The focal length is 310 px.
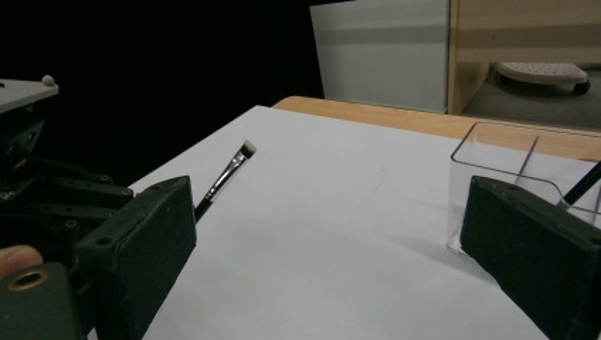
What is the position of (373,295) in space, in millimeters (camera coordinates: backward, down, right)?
(-262, 107, 63)

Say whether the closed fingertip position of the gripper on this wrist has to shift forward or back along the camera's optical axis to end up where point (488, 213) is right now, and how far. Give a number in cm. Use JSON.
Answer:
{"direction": "back", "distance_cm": 2.7}

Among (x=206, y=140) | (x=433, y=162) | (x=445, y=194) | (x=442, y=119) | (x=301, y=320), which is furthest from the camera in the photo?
(x=206, y=140)

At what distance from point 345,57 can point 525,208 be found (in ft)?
5.63

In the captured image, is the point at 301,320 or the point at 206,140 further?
the point at 206,140

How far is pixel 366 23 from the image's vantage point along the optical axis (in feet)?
4.87

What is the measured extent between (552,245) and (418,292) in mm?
209

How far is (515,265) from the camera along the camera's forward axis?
0.254 ft

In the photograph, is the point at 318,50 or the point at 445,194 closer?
the point at 445,194

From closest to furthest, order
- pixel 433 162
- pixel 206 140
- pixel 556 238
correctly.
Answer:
pixel 556 238
pixel 433 162
pixel 206 140

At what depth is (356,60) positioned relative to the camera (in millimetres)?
1630

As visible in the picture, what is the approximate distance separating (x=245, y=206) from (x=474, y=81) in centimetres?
162.9

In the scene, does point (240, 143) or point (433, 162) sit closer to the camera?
point (433, 162)

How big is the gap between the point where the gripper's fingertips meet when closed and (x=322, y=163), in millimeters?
324

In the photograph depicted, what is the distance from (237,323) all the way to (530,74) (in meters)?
1.82

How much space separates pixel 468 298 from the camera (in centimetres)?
24.1

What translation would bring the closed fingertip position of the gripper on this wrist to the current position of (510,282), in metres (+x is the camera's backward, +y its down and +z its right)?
(0.033, 0.023, 0.046)

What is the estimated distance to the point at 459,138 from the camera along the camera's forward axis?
43.3 cm

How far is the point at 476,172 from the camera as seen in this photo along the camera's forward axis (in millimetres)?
215

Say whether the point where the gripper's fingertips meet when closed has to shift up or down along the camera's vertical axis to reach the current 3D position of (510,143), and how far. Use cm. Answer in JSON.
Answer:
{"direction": "up", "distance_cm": 2.7}

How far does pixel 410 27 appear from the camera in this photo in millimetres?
1367

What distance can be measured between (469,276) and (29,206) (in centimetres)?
31.6

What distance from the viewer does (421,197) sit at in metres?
0.34

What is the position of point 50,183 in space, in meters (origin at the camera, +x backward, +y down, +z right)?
(-0.194, 0.008, -0.158)

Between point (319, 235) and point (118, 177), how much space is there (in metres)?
1.19

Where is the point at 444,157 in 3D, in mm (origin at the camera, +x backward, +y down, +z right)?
(-384, -15, 181)

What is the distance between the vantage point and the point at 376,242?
0.30m
